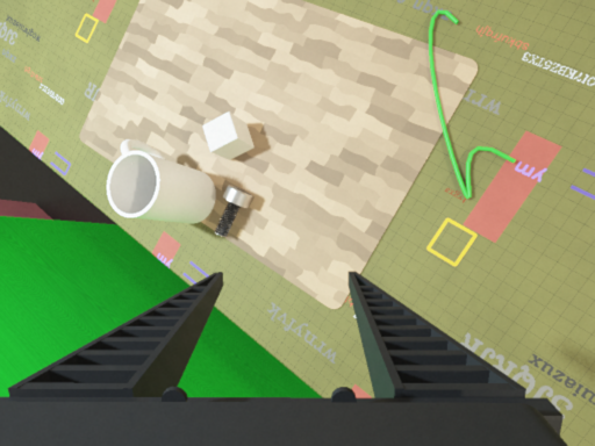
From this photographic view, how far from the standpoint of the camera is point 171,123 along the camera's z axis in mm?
464

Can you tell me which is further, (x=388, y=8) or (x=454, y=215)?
(x=388, y=8)

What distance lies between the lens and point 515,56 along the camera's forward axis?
0.335m

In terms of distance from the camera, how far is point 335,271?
0.378 metres

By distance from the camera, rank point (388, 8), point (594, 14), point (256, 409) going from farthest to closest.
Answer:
point (388, 8)
point (594, 14)
point (256, 409)

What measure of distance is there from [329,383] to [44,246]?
918mm

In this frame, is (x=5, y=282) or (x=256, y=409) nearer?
(x=256, y=409)

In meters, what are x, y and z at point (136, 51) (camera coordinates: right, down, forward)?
(-0.218, -0.233, 0.493)

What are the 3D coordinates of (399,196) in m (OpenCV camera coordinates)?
(0.101, -0.026, 0.360)

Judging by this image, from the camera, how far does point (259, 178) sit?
41.5cm

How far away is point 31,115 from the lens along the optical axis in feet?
1.840

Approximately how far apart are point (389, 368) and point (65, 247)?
1.139 metres

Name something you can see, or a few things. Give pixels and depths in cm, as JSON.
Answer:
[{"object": "block", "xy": [228, 136], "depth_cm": 38.6}, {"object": "bolt", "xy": [233, 208], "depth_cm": 40.1}, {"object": "mug", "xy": [173, 189], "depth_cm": 36.4}]

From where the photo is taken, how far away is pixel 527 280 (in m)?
0.320

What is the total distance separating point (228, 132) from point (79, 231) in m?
0.973

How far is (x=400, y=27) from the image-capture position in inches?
14.68

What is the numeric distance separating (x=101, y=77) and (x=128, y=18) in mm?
90

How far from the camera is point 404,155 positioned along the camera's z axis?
361mm
